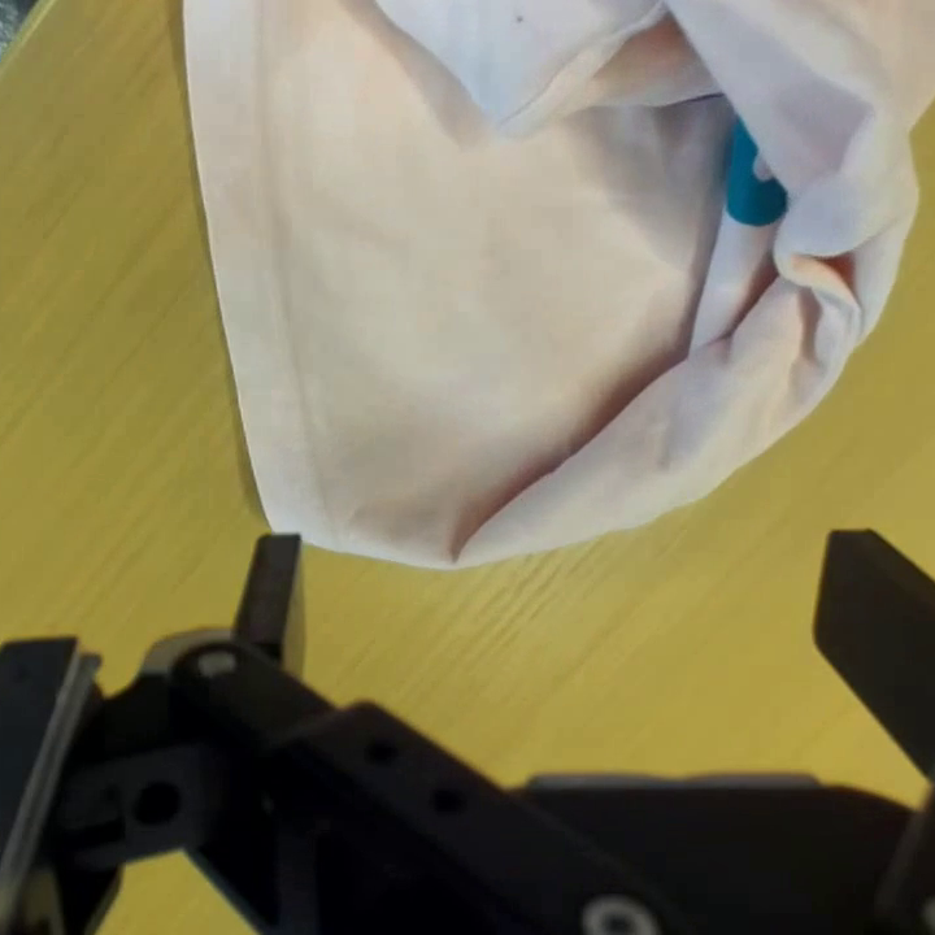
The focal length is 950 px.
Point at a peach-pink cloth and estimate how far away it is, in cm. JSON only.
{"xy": [474, 286], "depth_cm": 27.5}
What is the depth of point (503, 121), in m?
0.242
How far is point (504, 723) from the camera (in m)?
0.345
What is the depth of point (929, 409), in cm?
32.9
